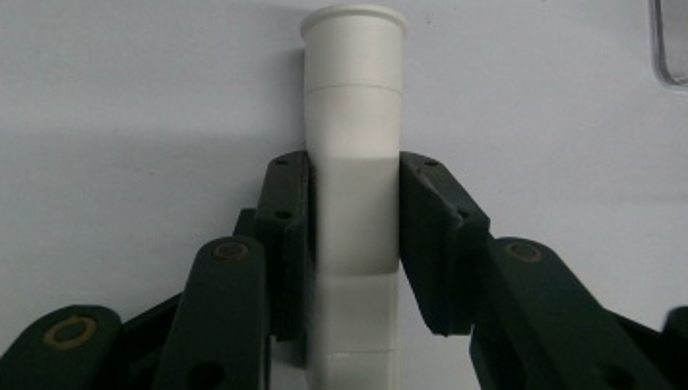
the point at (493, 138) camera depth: 13.6 cm.
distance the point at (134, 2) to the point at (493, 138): 10.9 cm.
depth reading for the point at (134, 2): 10.0 cm.
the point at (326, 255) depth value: 9.4 cm.
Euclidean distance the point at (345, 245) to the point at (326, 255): 0.5 cm.
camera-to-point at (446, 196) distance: 8.1 cm.
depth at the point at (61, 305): 9.2 cm.
